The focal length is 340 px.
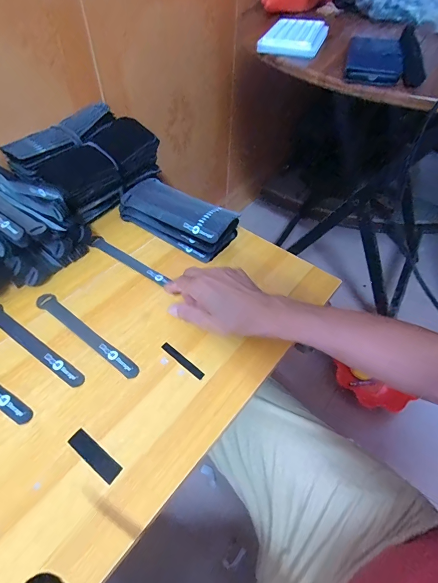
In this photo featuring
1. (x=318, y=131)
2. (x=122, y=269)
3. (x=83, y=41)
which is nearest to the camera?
(x=122, y=269)

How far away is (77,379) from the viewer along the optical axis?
42.0 cm

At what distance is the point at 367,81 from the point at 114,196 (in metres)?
0.44

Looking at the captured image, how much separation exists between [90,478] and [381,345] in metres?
0.34

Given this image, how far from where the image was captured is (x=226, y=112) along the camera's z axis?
3.400 ft

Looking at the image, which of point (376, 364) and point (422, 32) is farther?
point (422, 32)

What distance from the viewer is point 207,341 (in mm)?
454

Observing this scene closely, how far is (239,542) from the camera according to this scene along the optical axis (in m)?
0.73

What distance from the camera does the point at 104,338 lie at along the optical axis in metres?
0.46

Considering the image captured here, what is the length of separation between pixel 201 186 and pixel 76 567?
1180 mm

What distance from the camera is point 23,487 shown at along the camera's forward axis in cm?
35.0

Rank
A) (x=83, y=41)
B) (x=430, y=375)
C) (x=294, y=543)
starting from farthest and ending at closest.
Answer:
1. (x=83, y=41)
2. (x=294, y=543)
3. (x=430, y=375)

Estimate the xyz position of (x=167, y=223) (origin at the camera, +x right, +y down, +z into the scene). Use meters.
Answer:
(-0.087, -0.114, 0.571)

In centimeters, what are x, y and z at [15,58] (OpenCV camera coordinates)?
(-33.5, -38.3, 55.7)

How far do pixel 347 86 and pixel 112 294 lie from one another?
18.01 inches

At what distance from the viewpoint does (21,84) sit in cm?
57.9

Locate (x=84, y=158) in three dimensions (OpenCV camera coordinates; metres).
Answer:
(-0.237, -0.235, 0.597)

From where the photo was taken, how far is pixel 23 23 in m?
0.54

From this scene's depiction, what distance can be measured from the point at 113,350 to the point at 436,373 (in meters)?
0.38

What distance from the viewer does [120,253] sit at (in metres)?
0.57

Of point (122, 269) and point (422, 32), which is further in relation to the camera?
point (422, 32)

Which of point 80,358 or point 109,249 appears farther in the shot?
point 109,249

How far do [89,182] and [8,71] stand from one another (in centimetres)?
21.0
